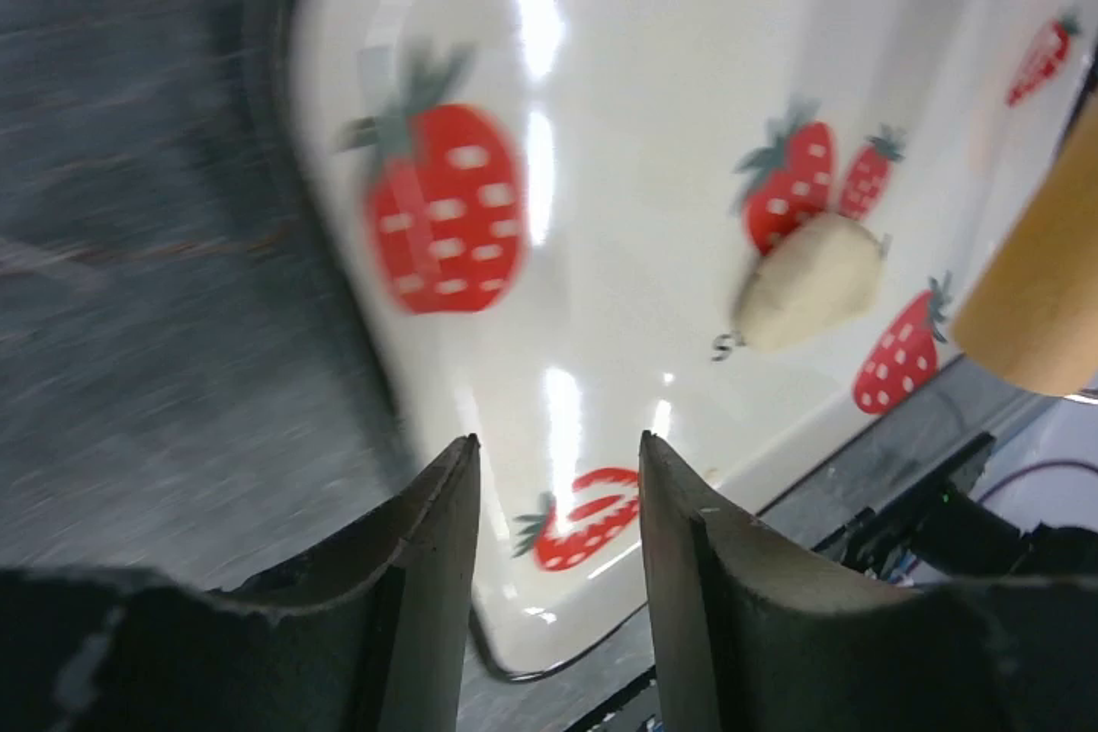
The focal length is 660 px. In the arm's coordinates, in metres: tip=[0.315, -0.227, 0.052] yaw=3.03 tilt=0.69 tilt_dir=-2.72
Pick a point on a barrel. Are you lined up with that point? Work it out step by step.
Barrel: pixel (1095, 260)
Where the gripper would land if lowered straight down: (470, 370)
Gap right in the picture ≈ 0.138 m
Gap up in the picture ≈ 0.029 m
Picture right, in the arm's axes = (cos(yaw), sin(yaw)) = (cos(3.03), sin(3.03)) = (-0.994, 0.111)
Picture up, in the arm's axes = (-sin(yaw), cos(yaw)) = (-0.111, -0.994)
Move = gap right × picture right + gap up × picture up = 0.138 × (-0.994, 0.111) + 0.029 × (-0.111, -0.994) = (-0.140, -0.014) m
Goal = tip + move = (0.315, -0.227) + (-0.140, -0.014) = (0.175, -0.241) m
Distance to move = √((-0.140)² + (-0.014)²) = 0.141 m
Lined up (within 0.02 m)? 0.141 ≥ 0.02, so no
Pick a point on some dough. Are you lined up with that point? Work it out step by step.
Dough: pixel (812, 282)
Where the gripper would land if lowered straight down: (470, 370)
Gap right in the picture ≈ 0.130 m
Gap up in the picture ≈ -0.005 m (as if seen from straight overhead; perspective puts the point's pixel above the landing spot)
Picture right, in the arm's axes = (cos(yaw), sin(yaw)) = (cos(3.03), sin(3.03)) = (-0.994, 0.111)
Picture up, in the arm's axes = (-sin(yaw), cos(yaw)) = (-0.111, -0.994)
Move = gap right × picture right + gap up × picture up = 0.130 × (-0.994, 0.111) + (-0.005) × (-0.111, -0.994) = (-0.129, 0.019) m
Goal = tip + move = (0.315, -0.227) + (-0.129, 0.019) = (0.186, -0.208) m
Distance to move = √((-0.129)² + 0.019²) = 0.130 m
Lined up (within 0.02 m)? 0.130 ≥ 0.02, so no
